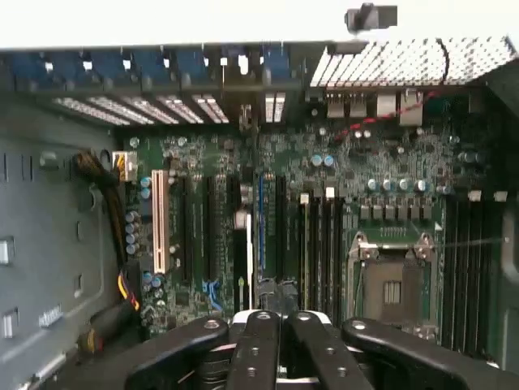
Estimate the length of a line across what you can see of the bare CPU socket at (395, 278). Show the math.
Physical size: about 7.3 cm
Edges: (349, 278), (434, 279)
Size in pixels = sqrt((434 - 349)^2 + (279 - 278)^2) = 85 px
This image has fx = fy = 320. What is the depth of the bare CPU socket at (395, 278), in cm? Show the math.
Distance from the camera = focal length * physical size / size in pixels = 320 * 7.3 / 85 = 27.5 cm
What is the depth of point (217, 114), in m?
0.23
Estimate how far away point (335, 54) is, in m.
0.14
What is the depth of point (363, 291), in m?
0.27
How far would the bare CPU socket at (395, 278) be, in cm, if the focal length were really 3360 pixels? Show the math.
Distance from the camera = focal length * physical size / size in pixels = 3360 * 7.3 / 85 = 288.6 cm
